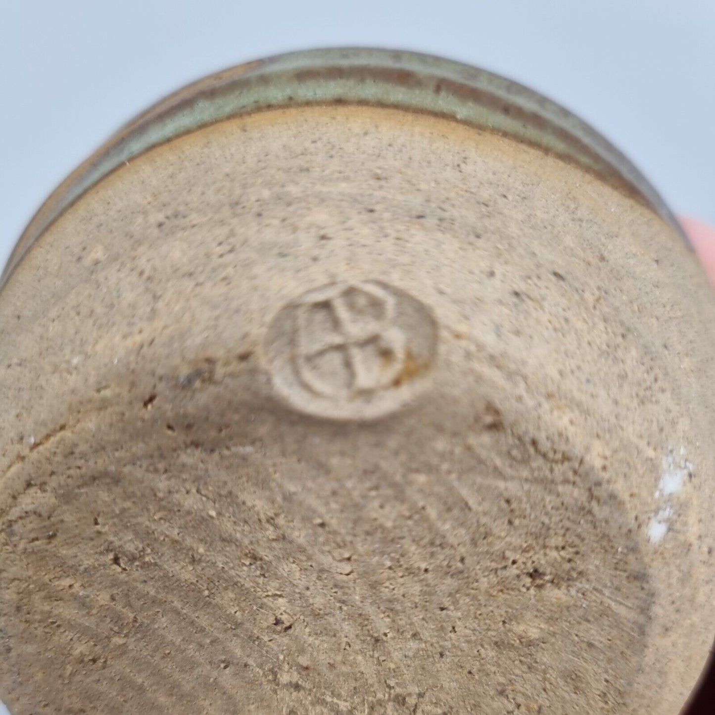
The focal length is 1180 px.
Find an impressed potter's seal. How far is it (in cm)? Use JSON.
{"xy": [351, 350], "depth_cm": 10.4}
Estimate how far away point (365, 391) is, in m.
0.10
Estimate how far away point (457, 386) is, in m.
0.10
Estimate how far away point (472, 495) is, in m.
0.11
